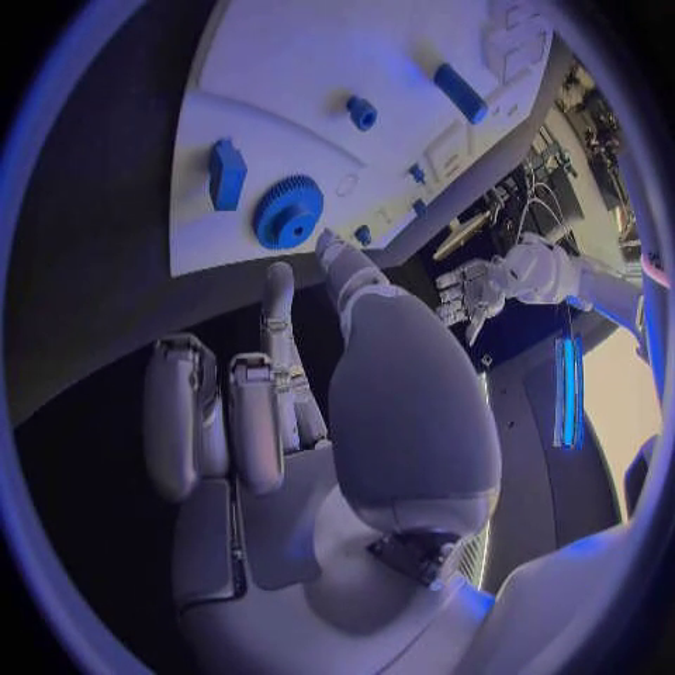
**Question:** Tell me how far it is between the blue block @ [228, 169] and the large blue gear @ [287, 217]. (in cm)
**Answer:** 6.6

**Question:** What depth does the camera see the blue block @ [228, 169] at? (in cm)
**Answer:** 6.3

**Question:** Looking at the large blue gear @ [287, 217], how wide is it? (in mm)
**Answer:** 56

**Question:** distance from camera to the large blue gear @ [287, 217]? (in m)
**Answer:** 0.127

